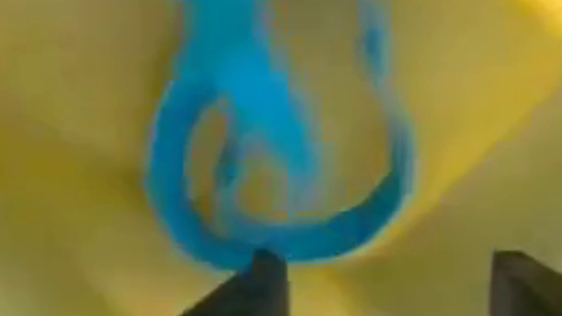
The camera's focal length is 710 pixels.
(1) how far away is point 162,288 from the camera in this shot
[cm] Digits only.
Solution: 19.2
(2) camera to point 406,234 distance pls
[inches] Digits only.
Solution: 9.5
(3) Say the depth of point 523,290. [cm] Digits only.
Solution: 8.6
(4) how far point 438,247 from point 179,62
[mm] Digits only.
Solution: 103
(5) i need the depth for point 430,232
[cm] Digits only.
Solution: 23.4
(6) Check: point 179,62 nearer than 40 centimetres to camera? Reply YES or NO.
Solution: YES
